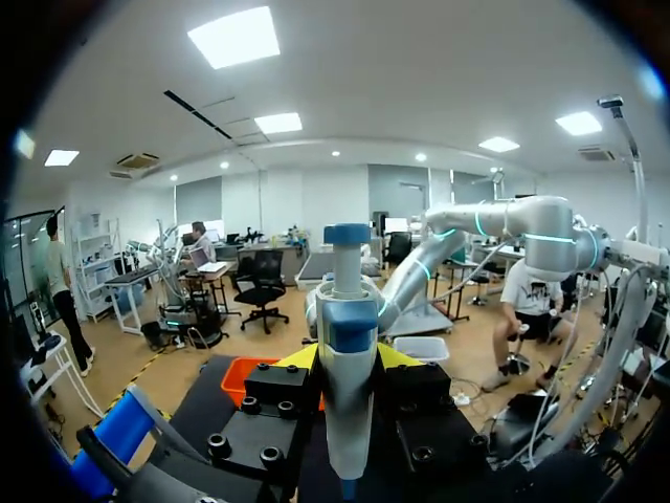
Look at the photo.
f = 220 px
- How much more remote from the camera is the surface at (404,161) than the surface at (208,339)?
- 3.35 meters
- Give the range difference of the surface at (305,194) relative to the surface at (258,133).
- 2.20 meters
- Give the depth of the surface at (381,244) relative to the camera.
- 4.77 meters
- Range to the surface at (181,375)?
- 1.44 meters
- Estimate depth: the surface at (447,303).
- 2.99 meters
